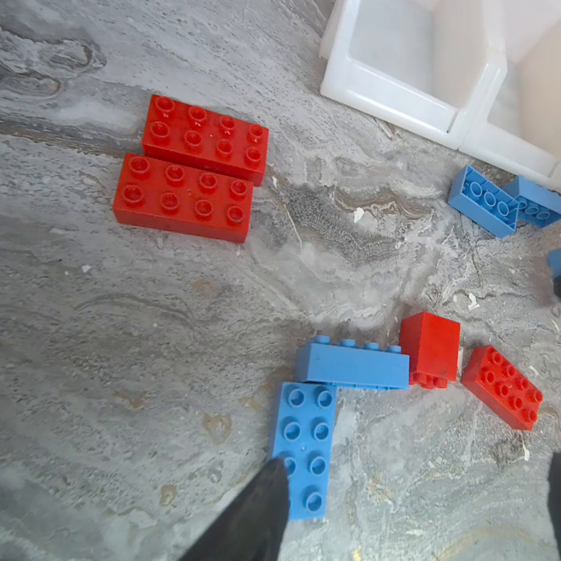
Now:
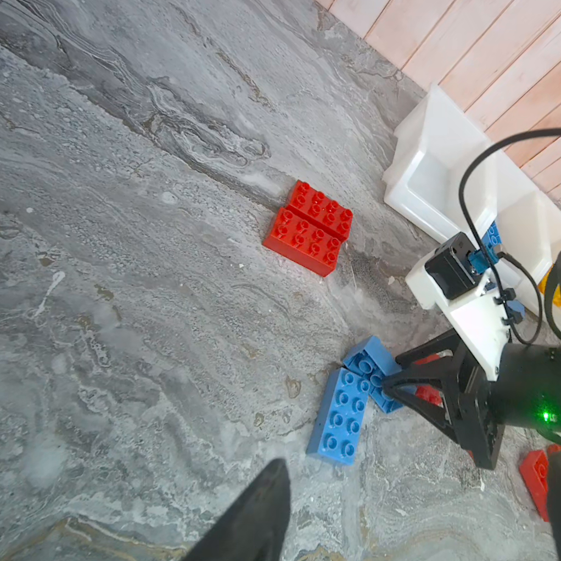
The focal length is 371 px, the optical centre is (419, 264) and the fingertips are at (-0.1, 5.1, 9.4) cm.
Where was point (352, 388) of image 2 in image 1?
[306, 408]
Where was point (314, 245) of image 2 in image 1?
[202, 202]
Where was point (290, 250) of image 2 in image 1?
[160, 221]
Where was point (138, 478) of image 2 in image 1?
out of view
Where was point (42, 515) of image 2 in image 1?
out of view
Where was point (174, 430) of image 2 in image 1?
out of view
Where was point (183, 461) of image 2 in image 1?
out of view
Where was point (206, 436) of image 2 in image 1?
[78, 552]
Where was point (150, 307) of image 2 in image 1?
out of view
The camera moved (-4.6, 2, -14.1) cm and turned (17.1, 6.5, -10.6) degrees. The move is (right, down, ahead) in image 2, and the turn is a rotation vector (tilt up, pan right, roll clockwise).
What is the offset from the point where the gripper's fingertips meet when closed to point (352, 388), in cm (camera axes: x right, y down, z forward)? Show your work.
Same point in image 1: (306, 408)
Lens distortion: small
Without the rotation = (306, 408) rotated by (-17.1, -6.5, 10.6) degrees = (189, 533)
Shift in x = 189 - 352 = -163 px
Pixels from centre = 189 - 419 = -230 px
Depth = (focal length * move right - pixels from centre * move ahead) / shift = (371 * (-4.6) - (-230) * (-14.1)) / (-163) = (-1706.6 - 3243) / (-163) = -4949.6 / (-163) = 30.4 cm
Right of the camera ≈ -5.5 cm
Down from the camera ≈ 9.5 cm
Offset = (right, down, depth) - fingertips = (-5.5, 9.5, 30.4) - (-0.1, 5.1, 9.4) = (-5.4, 4.4, 21.0) cm
Would closing now pinch that exact spot? no
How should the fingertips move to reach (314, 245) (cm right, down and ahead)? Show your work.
Same point in image 1: (202, 202)
Lens distortion: small
Without the rotation = (202, 202) rotated by (-17.1, -6.5, 10.6) degrees = (153, 267)
Shift in x = 153 - 314 = -161 px
Pixels from centre = 153 - 419 = -266 px
Depth = (focal length * move right - pixels from centre * move ahead) / shift = (371 * (-4.6) - (-266) * (-14.1)) / (-161) = (-1706.6 - 3750.6) / (-161) = -5457.2 / (-161) = 33.9 cm
Right of the camera = (x - centre x) * depth / focal length = (314 - 419) * 33.9 / 371 = -9.6 cm
Down from the camera = (y - centre y) * depth / focal length = (245 - 264) * 33.9 / 371 = -1.7 cm
Offset = (right, down, depth) - fingertips = (-9.6, -1.7, 33.9) - (-0.1, 5.1, 9.4) = (-9.5, -6.8, 24.5) cm
Would closing now pinch that exact spot? no
